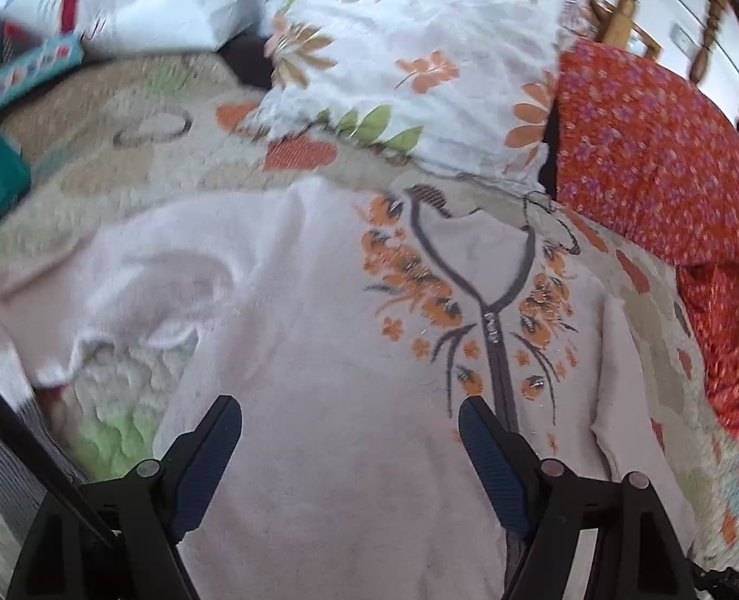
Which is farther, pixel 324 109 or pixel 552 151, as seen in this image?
pixel 552 151

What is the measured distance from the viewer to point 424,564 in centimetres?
14.4

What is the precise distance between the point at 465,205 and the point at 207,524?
402mm

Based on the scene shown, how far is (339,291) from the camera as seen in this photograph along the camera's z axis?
0.260m

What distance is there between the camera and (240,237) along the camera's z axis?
262mm

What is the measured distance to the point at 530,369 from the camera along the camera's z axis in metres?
0.247

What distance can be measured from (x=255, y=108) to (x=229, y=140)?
10.7 cm

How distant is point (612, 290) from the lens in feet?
1.233

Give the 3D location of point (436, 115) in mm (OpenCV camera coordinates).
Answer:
(88, -235, 369)

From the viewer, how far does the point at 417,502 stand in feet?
0.554

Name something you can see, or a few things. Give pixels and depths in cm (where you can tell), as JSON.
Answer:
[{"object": "patterned quilt", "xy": [103, 181], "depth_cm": 24.5}, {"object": "red floral pillow", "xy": [666, 155]}]

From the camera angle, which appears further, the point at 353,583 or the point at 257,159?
the point at 257,159

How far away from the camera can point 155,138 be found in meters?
0.309

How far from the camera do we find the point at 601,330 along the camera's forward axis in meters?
0.298

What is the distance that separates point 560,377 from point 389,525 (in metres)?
0.191

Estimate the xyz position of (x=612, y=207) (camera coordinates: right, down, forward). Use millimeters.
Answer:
(483, -186, 504)

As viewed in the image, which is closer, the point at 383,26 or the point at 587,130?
the point at 383,26

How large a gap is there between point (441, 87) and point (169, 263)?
36.9 centimetres
